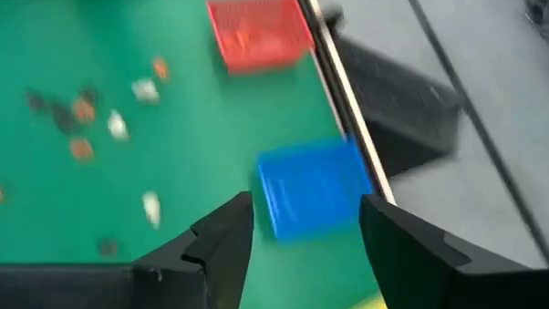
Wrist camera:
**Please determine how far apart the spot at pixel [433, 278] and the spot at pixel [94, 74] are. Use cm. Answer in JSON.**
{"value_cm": 51.6}

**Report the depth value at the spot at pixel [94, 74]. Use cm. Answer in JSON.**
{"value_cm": 45.0}

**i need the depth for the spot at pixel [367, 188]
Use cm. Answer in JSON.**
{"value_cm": 43.4}

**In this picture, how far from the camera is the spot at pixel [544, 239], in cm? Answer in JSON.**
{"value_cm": 143.0}

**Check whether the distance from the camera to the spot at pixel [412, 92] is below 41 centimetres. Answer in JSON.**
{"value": false}

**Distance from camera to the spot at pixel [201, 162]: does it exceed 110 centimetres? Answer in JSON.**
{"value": false}

